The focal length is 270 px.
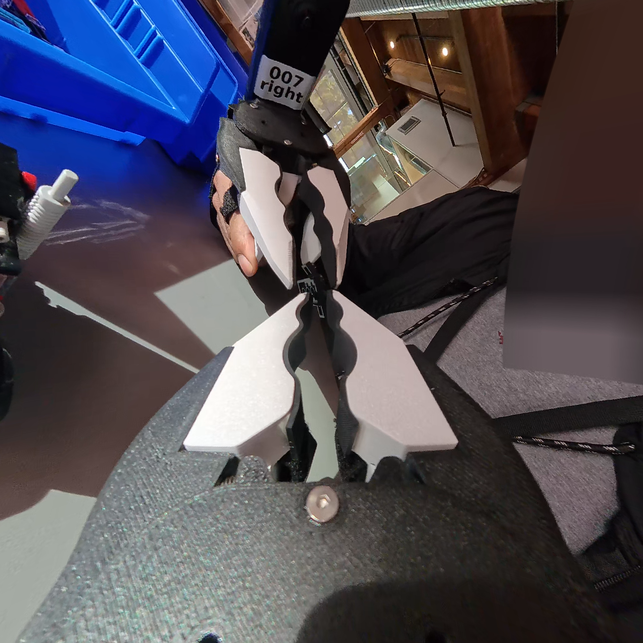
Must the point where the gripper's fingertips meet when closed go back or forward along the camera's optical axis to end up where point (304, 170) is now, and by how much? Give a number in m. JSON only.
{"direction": "forward", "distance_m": 0.051}

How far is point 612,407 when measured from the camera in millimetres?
186

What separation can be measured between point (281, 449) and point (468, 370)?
0.762 feet

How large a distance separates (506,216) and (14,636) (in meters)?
0.415

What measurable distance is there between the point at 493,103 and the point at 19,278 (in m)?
4.815

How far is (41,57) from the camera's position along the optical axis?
4.97 inches

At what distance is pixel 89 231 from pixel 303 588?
19.9cm

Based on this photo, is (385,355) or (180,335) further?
(180,335)

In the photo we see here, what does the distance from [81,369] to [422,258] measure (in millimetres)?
335

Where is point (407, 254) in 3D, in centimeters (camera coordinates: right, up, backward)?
(11.6, 9.1, -36.3)

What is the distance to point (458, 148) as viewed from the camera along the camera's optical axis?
181.71 inches

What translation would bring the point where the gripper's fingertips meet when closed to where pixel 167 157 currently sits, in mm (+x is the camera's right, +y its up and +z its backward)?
(-162, 157, -132)

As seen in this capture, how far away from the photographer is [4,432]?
88 millimetres

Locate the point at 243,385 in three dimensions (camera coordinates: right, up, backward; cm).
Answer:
(-2.3, -1.9, -7.9)

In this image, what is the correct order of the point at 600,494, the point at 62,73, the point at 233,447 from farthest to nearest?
the point at 600,494 > the point at 62,73 > the point at 233,447

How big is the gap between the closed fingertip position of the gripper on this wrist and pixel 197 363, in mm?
89

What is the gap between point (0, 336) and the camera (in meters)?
0.100

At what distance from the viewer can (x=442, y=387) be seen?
79mm

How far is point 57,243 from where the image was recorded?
13.7 centimetres

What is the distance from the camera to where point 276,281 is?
1.096 feet

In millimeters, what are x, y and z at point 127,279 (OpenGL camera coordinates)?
(-115, 25, -159)

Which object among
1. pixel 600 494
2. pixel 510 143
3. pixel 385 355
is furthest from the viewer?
pixel 510 143

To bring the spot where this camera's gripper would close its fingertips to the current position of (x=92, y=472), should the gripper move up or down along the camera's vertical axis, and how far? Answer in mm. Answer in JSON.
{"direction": "down", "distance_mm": 72}

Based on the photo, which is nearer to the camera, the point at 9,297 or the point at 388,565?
the point at 388,565

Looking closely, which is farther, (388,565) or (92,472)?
(92,472)

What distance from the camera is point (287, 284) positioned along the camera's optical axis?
0.152 metres

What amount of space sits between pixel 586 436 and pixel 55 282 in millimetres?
336
